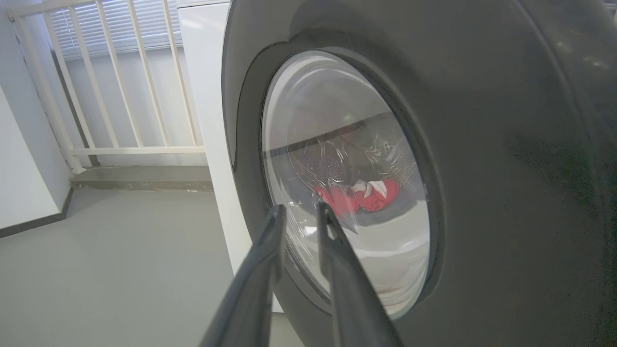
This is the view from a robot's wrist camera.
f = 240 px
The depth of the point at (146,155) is 130.0 centimetres.
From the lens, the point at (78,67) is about 108.2 centimetres away.
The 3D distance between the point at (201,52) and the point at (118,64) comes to 107.2 centimetres.
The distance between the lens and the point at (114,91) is 114.4 centimetres.
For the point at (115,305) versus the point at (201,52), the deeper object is the point at (115,305).
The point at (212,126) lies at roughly 40.8 centimetres from the camera.
